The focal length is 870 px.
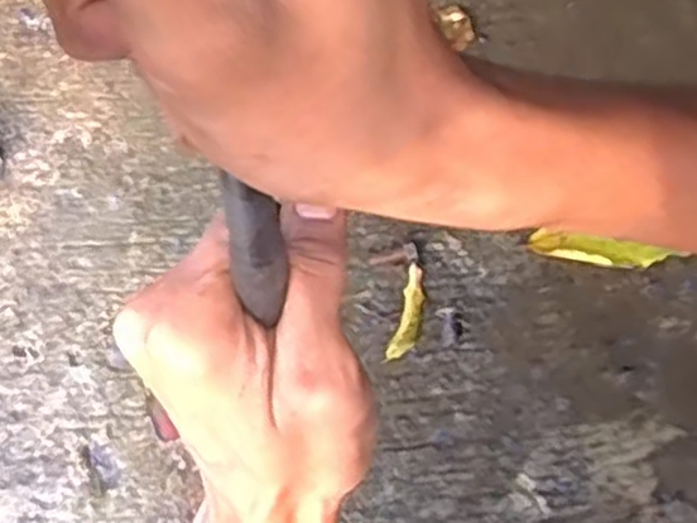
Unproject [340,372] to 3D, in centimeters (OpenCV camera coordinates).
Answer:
(-0.3, 3.1, 25.5)

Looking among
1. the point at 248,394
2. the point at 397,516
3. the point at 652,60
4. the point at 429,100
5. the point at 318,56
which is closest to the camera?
the point at 318,56

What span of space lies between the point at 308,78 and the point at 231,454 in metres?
0.154

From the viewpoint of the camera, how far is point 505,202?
19.6 cm

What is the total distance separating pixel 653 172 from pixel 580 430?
541 millimetres

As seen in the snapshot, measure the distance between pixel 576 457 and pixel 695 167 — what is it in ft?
1.755

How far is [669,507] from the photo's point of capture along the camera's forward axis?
2.330ft

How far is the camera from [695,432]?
740mm

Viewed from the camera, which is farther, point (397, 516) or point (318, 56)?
point (397, 516)

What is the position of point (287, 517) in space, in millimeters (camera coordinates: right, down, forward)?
(-21, 80, 286)

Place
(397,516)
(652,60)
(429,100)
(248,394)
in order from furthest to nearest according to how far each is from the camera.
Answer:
(652,60)
(397,516)
(248,394)
(429,100)

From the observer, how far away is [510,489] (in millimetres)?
700

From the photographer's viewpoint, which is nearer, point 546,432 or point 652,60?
point 546,432

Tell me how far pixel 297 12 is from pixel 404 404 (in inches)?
22.91

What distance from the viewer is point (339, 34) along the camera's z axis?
0.152 meters

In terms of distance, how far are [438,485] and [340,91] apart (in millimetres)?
574

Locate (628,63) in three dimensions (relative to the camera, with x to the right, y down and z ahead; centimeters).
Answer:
(27.4, -19.8, 87.7)

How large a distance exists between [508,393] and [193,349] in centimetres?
51.5

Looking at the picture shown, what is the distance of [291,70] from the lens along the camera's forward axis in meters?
0.149

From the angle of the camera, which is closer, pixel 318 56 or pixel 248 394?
pixel 318 56

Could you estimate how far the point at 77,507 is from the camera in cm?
65.8

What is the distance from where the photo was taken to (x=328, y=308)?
0.845ft

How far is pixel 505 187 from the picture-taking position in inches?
7.68
